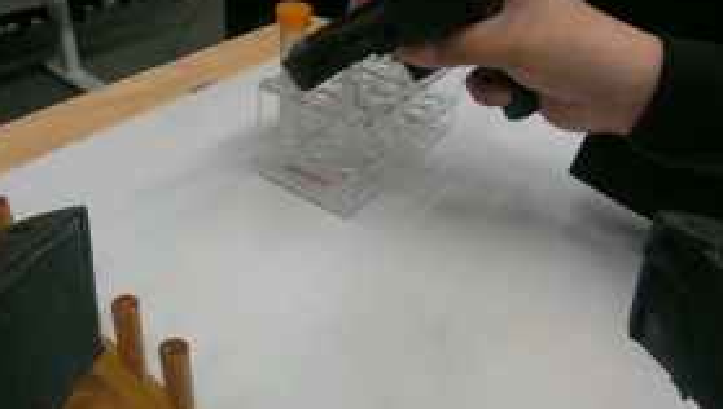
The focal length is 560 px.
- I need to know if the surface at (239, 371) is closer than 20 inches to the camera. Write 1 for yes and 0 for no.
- 1
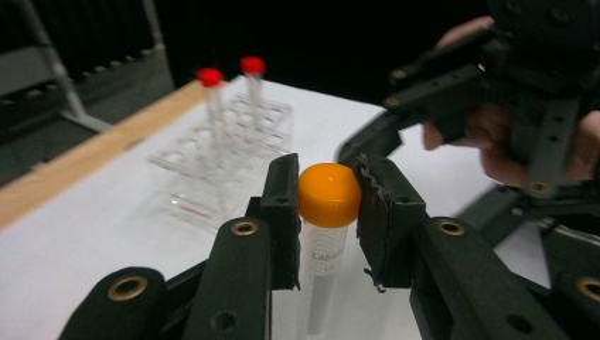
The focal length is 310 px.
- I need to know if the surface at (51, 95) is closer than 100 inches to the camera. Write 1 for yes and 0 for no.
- 1
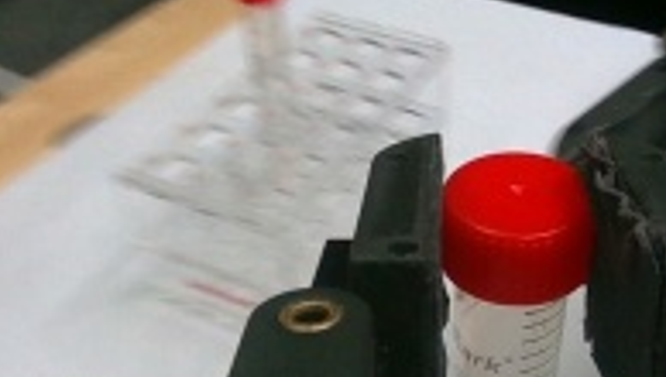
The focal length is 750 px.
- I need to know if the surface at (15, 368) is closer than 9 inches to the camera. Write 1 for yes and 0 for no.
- 0
